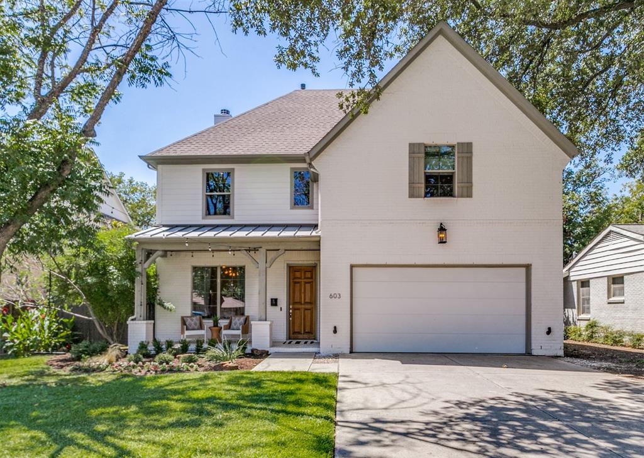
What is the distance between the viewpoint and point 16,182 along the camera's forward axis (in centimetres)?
647

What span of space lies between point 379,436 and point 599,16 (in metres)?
10.4

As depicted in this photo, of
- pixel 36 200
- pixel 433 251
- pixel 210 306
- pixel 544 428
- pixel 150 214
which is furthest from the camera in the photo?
pixel 150 214

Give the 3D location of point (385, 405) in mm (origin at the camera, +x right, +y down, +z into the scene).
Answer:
(892, 2464, 6230)

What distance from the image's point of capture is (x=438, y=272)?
35.2 feet

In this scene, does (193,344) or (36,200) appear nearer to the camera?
(36,200)

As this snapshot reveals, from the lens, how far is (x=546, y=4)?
9242 millimetres

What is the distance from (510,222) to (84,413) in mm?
9289

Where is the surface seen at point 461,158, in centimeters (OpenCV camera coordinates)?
(335, -169, 1066)

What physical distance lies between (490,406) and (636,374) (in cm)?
447

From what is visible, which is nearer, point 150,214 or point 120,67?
point 120,67

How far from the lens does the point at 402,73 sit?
35.2ft

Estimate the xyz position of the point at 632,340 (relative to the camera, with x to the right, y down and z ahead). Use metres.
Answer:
(9.17, 3.30, 13.18)

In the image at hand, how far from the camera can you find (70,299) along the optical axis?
11461 mm

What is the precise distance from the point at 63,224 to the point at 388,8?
7005 mm

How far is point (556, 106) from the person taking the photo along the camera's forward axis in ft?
42.0

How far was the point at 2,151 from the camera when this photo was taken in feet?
20.9

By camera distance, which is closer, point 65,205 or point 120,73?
point 120,73

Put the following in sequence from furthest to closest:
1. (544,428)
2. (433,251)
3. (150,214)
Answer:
(150,214) → (433,251) → (544,428)

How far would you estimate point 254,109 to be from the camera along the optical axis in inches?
608

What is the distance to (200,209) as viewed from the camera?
13086 mm

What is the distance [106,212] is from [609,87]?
19.5 metres

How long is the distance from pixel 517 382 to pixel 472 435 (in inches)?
119
